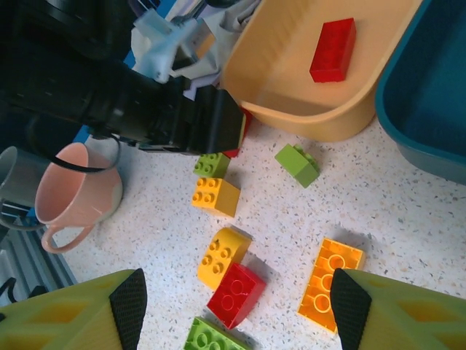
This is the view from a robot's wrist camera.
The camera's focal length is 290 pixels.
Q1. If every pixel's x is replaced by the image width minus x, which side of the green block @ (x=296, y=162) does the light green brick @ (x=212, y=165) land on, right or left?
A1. right

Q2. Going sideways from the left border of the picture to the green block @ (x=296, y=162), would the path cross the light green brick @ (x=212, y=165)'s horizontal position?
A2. yes

